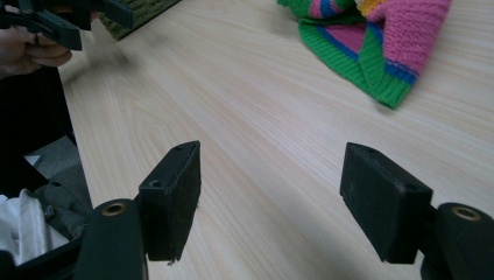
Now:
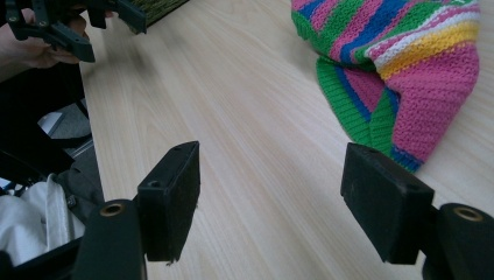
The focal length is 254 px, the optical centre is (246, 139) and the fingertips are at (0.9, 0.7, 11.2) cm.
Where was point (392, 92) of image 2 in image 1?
[375, 27]
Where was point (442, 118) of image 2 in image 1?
[427, 29]
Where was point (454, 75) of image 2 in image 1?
out of view
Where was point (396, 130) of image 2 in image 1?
[386, 43]
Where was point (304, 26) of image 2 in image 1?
out of view
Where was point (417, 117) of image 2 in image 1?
[404, 28]
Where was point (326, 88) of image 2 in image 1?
[311, 43]
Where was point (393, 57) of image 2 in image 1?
out of view
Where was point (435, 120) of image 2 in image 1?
[421, 31]
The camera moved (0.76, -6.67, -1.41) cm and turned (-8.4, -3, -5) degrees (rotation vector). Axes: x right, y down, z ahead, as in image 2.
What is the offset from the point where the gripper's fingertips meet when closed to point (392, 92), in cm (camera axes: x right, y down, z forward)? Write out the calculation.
In image 1: (375, 27)
Lens distortion: small
With the camera's turn undone = (375, 27) rotated by (8.4, 3, 5) degrees = (416, -11)
Shift in y = -11 − 92 = -103 px
Pixels from centre = -11 − 139 = -150 px
Depth = (focal length × move down − pixels from centre × move ahead) / shift = (254 × (-6.67) − (-150) × (-1.41)) / (-103) = (-1694.18 − 211.5) / (-103) = -1905.68 / (-103) = 18.5 cm
Right of the camera = (x − centre x) × depth / focal length = (392 − 246) × 18.5 / 254 = 10.6 cm
Down from the camera = (y − centre y) × depth / focal length = (92 − 139) × 18.5 / 254 = -3.4 cm
Offset = (right, down, depth) − fingertips = (10.6, -3.4, 18.5) − (0.9, 0.7, 11.2) = (9.7, -4.1, 7.3) cm
If I closed now, would that point be between the fingertips? no
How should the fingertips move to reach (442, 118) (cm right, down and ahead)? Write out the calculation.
In image 1: (427, 29)
Lens distortion: small
With the camera's turn undone = (427, 29) rotated by (8.4, 3, 5) degrees = (475, -5)
Shift in y = -5 − 118 = -123 px
Pixels from centre = -5 − 139 = -144 px
Depth = (focal length × move down − pixels from centre × move ahead) / shift = (254 × (-6.67) − (-144) × (-1.41)) / (-123) = (-1694.18 − 203.04) / (-123) = -1897.22 / (-123) = 15.4 cm
Right of the camera = (x − centre x) × depth / focal length = (442 − 246) × 15.4 / 254 = 11.9 cm
Down from the camera = (y − centre y) × depth / focal length = (118 − 139) × 15.4 / 254 = -1.3 cm
Offset = (right, down, depth) − fingertips = (11.9, -1.3, 15.4) − (0.9, 0.7, 11.2) = (11.0, -2.0, 4.2) cm
If I closed now, would that point be between the fingertips? no
